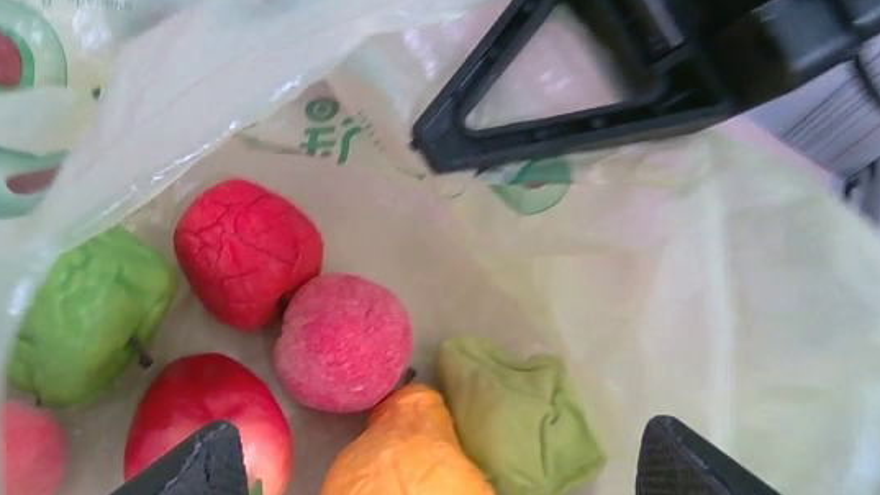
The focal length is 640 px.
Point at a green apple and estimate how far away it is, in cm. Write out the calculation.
Pixel: (87, 315)
Endpoints: (40, 396), (141, 240)
Span in pixels = sqrt((141 - 40)^2 + (396 - 240)^2) = 186 px
True span: about 6.6 cm
Depth = focal length * true span / span in pixels = 640 * 6.6 / 186 = 22.7 cm
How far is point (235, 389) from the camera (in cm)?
24.3
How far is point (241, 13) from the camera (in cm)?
17.1
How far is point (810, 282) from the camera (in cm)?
41.6
